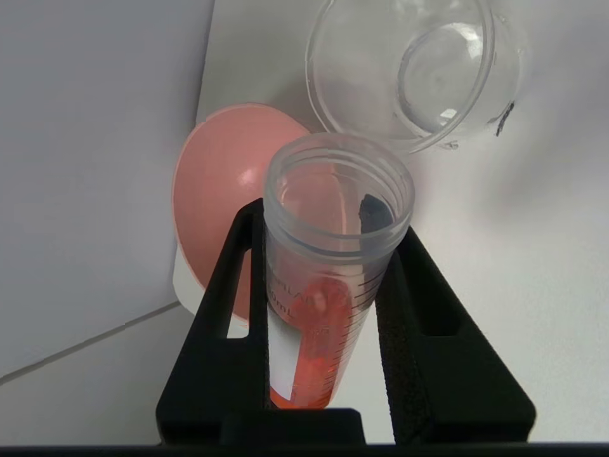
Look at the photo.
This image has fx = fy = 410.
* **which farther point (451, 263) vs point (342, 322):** Point (451, 263)
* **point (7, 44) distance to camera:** 0.230 m
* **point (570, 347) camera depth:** 0.255 m
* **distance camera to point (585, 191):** 0.234 m
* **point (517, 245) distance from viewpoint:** 0.258 m
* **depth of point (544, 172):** 0.243 m
